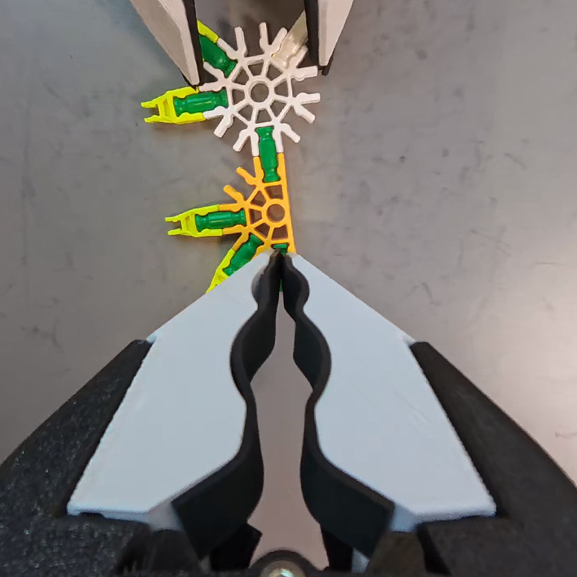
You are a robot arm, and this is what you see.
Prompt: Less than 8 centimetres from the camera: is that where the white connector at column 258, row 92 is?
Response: nope

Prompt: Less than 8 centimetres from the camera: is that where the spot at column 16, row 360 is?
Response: nope

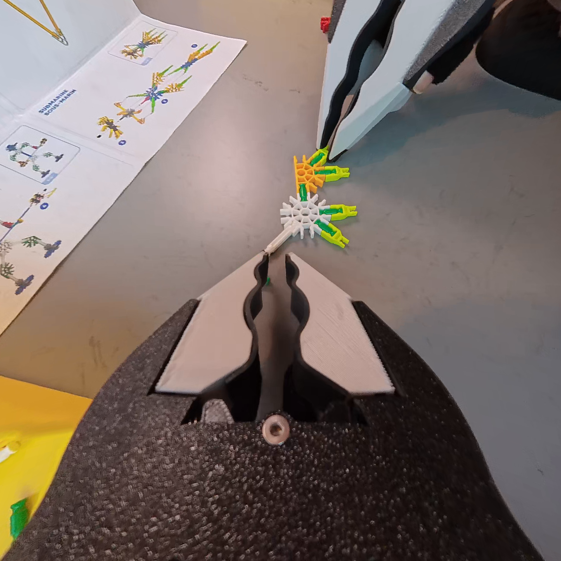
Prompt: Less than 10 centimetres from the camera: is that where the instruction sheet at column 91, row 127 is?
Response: nope

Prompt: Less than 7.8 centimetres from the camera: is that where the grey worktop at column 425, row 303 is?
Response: nope

